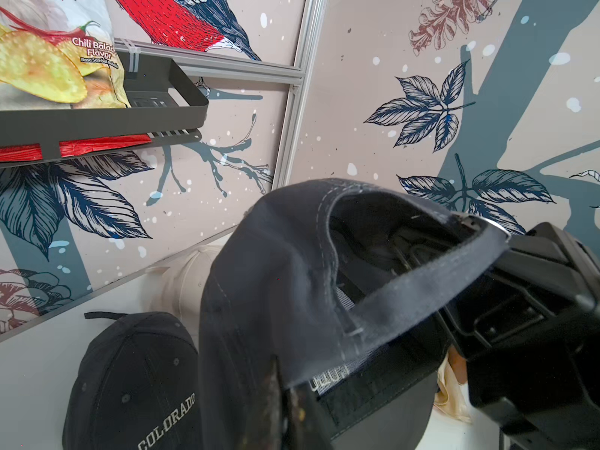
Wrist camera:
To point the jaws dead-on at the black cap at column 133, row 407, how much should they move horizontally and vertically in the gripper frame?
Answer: Left 17.0 centimeters and down 22.4 centimeters.
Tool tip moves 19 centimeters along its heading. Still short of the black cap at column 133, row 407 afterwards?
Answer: No.
